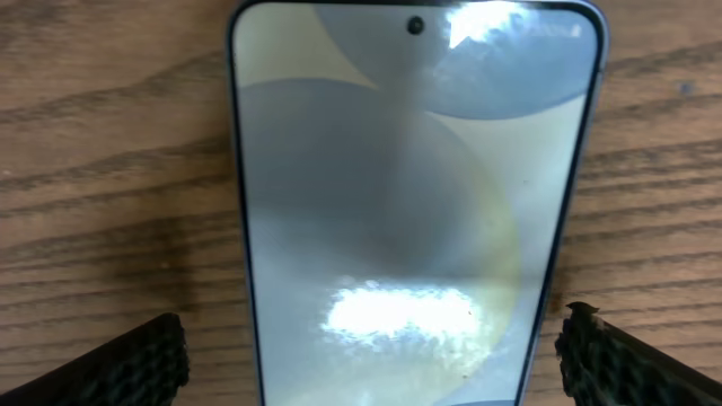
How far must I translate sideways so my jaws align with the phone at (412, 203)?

1.3 cm to the right

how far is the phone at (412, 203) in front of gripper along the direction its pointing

0.6 cm

